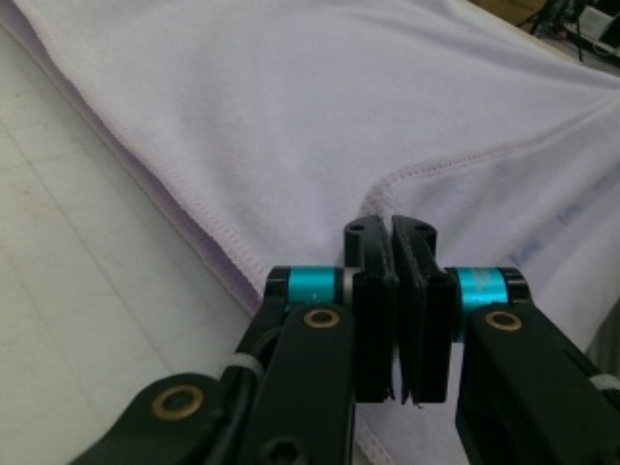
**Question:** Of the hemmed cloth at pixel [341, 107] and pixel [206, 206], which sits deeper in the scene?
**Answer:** The hemmed cloth at pixel [341, 107].

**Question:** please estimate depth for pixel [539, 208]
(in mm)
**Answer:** Around 184 mm.

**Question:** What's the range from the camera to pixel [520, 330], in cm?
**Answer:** Around 6.5 cm.

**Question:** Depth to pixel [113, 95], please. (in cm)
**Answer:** Around 19.1 cm.

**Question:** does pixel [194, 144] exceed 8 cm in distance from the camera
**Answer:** Yes.

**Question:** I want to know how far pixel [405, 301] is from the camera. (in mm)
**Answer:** Around 83 mm.

